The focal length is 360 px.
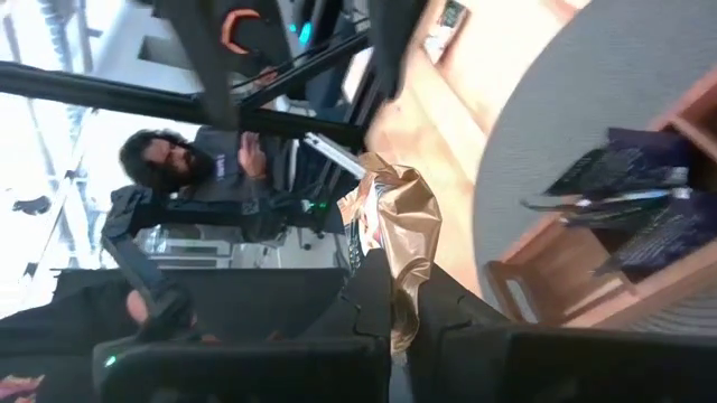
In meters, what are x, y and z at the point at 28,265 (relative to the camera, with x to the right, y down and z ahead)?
(-2.847, 0.538, 3.131)

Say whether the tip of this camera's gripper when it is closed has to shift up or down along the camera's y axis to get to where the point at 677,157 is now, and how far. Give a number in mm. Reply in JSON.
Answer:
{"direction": "up", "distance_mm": 44}

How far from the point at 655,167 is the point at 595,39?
0.150 metres

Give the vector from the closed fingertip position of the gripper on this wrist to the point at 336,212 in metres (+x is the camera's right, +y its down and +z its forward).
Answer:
(-0.053, 0.000, 0.709)

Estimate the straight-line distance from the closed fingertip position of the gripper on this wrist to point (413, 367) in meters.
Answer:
0.035

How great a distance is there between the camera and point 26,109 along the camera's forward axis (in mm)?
3468

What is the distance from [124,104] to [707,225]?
2.088 ft

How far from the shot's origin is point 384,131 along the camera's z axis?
61.1cm

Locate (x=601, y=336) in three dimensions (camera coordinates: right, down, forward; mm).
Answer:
(24, 13, 35)

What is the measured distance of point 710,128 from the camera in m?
0.193

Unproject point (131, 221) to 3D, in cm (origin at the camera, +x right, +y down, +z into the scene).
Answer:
(-41.2, 3.1, 66.4)

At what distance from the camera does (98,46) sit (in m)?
4.372

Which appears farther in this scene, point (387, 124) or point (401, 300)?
point (387, 124)

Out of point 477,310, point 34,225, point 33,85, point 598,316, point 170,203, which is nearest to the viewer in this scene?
point 477,310

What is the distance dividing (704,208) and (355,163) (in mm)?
486

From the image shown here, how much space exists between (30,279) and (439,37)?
4001 mm

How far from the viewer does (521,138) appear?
1.150 feet

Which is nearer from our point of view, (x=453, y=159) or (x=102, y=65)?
(x=453, y=159)

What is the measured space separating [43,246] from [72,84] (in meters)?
3.789

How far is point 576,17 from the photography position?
30.7 cm

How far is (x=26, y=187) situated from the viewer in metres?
3.458

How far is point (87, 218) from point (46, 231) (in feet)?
1.327

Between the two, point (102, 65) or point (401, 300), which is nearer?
point (401, 300)

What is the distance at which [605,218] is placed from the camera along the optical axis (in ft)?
0.669

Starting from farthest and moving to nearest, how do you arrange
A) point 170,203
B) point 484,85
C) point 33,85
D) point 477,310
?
point 170,203
point 33,85
point 484,85
point 477,310

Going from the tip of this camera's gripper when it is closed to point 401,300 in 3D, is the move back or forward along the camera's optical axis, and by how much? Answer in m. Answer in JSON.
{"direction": "back", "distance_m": 0.024}

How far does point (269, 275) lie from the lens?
2.406m
